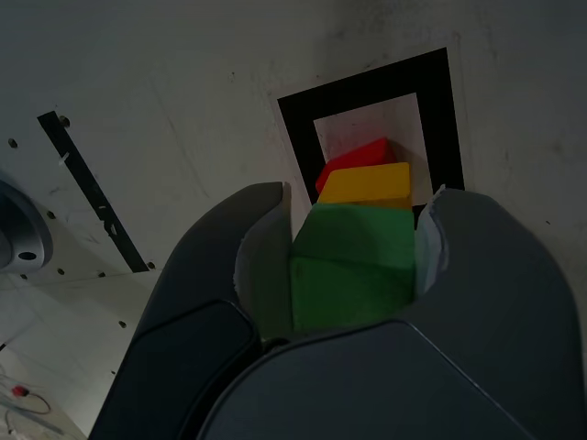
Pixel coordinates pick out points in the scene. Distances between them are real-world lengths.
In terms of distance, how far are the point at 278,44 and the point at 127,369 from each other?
0.632ft

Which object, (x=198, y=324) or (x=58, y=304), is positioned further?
(x=58, y=304)

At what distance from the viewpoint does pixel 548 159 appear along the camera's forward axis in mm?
198

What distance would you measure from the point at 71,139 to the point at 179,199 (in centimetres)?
9.7

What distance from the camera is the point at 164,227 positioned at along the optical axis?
0.296 meters

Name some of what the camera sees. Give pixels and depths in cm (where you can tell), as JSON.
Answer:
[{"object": "green cube", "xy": [353, 266], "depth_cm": 10.2}, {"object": "red cube", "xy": [360, 156], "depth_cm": 21.2}, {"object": "yellow cube", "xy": [369, 185]}]

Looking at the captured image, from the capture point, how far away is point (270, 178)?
249mm

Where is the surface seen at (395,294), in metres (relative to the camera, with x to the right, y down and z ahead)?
(0.030, 0.021, 0.101)

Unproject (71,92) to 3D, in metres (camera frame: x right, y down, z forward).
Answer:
(-0.158, -0.093, 0.256)

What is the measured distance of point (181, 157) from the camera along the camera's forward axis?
25.9 centimetres

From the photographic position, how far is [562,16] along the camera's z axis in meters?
0.168

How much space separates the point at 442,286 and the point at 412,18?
0.168 m

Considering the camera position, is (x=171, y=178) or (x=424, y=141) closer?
(x=424, y=141)

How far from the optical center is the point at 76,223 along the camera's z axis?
0.322 m

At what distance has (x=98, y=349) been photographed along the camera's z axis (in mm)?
419

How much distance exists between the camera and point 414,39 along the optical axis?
0.187m

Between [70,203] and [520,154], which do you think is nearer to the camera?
[520,154]

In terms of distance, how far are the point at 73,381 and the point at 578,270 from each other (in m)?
0.568
